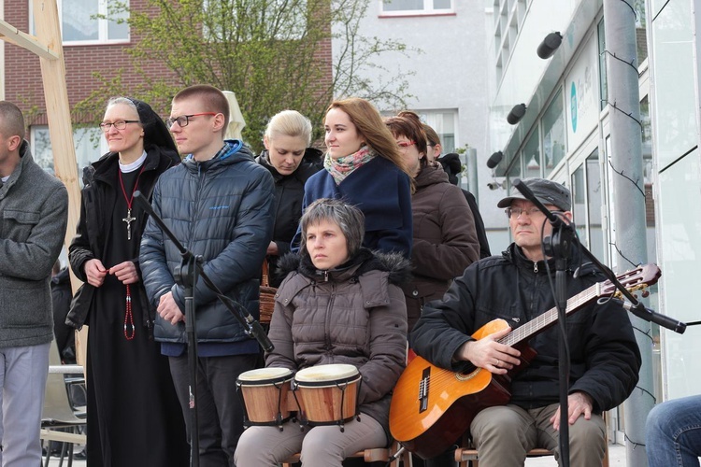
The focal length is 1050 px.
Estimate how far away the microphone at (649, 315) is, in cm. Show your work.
Edge pixels: (613, 298), (685, 331)
Physical size across the line of sight ≈ 28.1 cm
Apparent size = sqrt((685 - 613)^2 + (331 - 298)^2) = 79 px
Depth = focal length * physical size / apparent size = 1050 * 28.1 / 79 = 373.5 cm
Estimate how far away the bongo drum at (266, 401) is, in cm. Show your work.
Edge pixels: (236, 386), (291, 386)
Physical size across the line of sight ≈ 25.8 cm
Apparent size = 291 - 236 = 55 px
Depth = focal length * physical size / apparent size = 1050 * 25.8 / 55 = 492.5 cm
